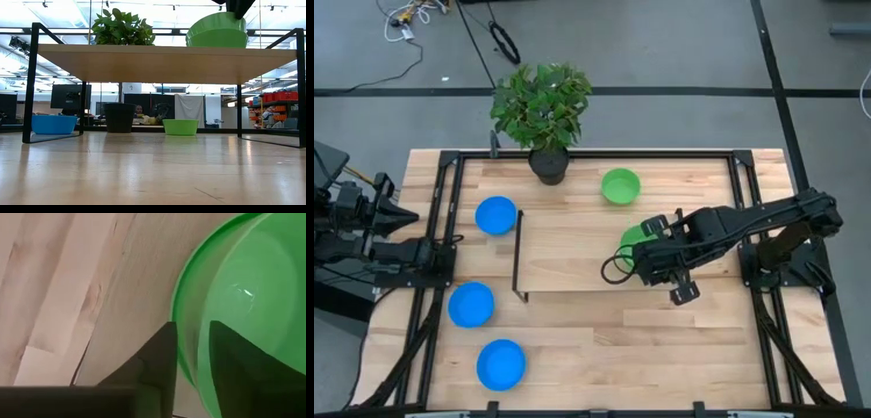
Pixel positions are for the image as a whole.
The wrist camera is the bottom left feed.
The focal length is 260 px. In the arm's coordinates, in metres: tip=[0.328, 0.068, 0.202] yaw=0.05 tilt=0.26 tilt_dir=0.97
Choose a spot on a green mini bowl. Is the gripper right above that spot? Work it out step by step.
Green mini bowl: at (292, 294)
Going straight down, the gripper lands at: (170, 301)
Gap right in the picture ~ 0.085 m
Gap up in the picture ~ 0.003 m
Picture right, in the arm's axes = (cos(yaw), sin(yaw)) = (cos(0.05), sin(0.05)) = (0.999, 0.050)
Picture up, in the arm's axes = (-sin(yaw), cos(yaw)) = (-0.050, 0.999)
Move = gap right * picture right + gap up * picture up = 0.085 * (0.999, 0.050) + 0.003 * (-0.050, 0.999) = (0.085, 0.007) m
Target = tip + move = (0.328, 0.068) + (0.085, 0.007) = (0.413, 0.075) m
Length of the move = sqrt(0.085**2 + 0.007**2) = 0.085 m
Lined up (within 0.02 m)? 0.085 >= 0.02, so no
